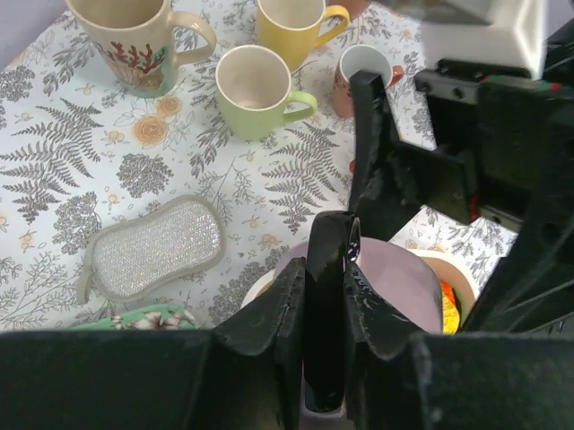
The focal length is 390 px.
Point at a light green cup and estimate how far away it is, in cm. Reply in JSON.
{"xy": [254, 80], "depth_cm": 47.2}
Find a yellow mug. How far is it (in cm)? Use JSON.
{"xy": [299, 33], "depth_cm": 44.8}
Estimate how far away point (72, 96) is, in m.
0.471
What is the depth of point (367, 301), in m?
0.100
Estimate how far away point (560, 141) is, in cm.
13.2
